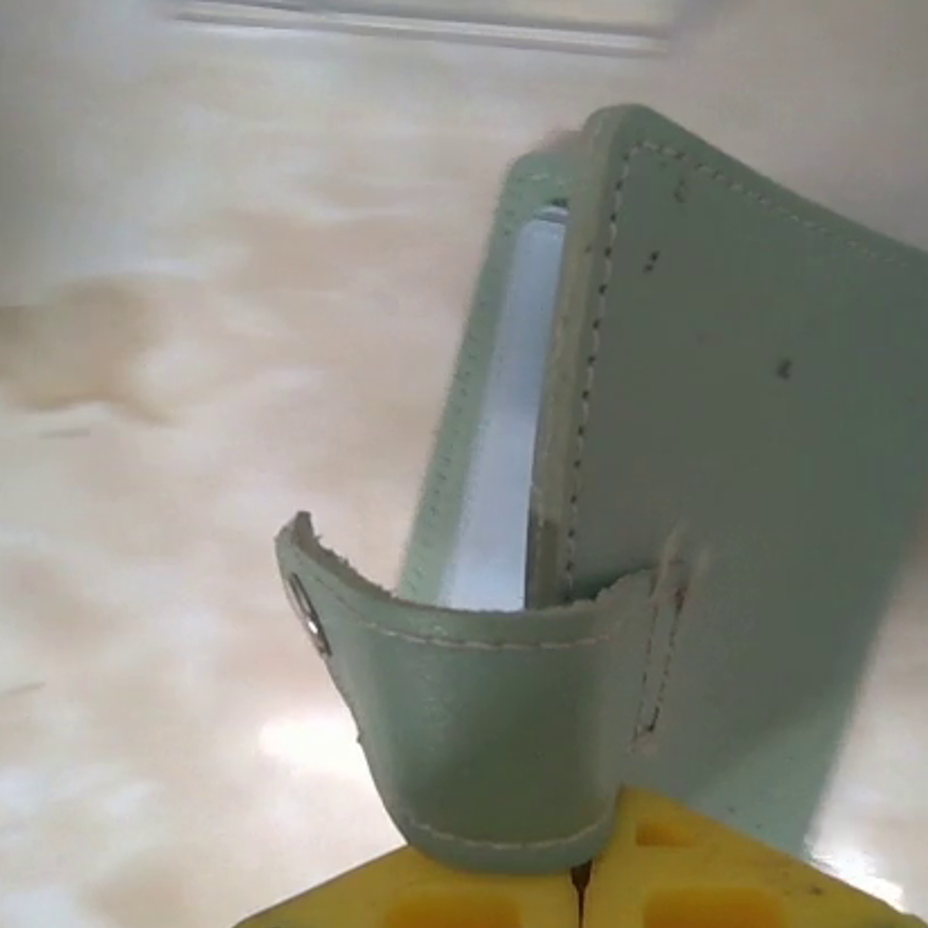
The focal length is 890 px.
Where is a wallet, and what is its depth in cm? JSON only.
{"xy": [710, 372], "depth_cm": 9.3}
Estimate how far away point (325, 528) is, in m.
0.164
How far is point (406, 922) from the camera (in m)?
0.070
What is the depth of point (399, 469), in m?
0.160
